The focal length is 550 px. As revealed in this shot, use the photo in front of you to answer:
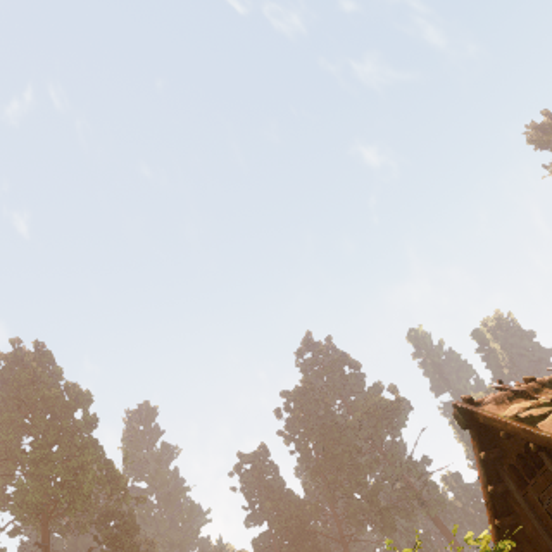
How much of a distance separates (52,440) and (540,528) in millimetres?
54355

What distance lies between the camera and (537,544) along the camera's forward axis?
1506 centimetres

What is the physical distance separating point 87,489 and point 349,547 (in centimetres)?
3754

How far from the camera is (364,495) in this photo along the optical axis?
239 feet

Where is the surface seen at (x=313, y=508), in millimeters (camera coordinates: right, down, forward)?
(4409, 30114, 68983)

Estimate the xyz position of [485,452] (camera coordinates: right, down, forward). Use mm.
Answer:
(5752, 5054, 15563)

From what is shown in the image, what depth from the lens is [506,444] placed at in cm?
1545

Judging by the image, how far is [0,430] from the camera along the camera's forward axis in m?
60.3

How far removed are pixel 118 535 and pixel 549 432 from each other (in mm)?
55484

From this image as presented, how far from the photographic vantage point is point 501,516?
52.2 ft

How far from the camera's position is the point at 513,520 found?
51.4 feet

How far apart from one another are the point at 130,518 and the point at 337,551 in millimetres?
29464

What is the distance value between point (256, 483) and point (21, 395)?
32.5 meters

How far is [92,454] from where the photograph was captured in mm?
55348

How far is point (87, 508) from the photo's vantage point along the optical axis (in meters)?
63.4

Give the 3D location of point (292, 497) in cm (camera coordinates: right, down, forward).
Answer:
(180, 2930, 7009)

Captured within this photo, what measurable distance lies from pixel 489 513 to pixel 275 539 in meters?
59.5

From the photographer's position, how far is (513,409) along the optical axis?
1473 cm
